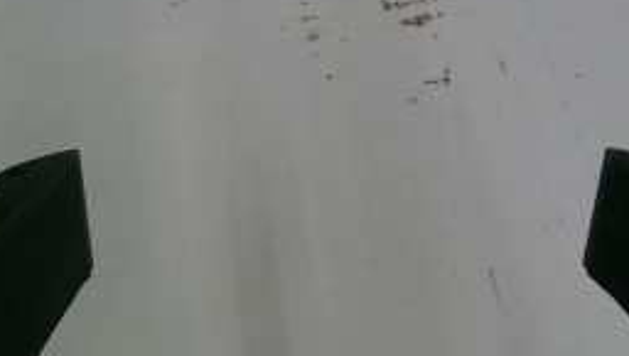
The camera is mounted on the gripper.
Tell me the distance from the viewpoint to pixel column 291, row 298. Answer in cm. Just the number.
22.4
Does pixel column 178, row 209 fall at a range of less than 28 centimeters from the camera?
yes
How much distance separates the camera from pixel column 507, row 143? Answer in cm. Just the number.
25.5
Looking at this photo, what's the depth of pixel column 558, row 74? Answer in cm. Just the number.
26.9
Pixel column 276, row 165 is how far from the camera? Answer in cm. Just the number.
23.8
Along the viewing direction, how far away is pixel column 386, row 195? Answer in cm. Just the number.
24.1
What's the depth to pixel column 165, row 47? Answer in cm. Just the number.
24.5
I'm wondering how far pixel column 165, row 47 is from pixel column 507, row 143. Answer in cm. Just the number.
16.7
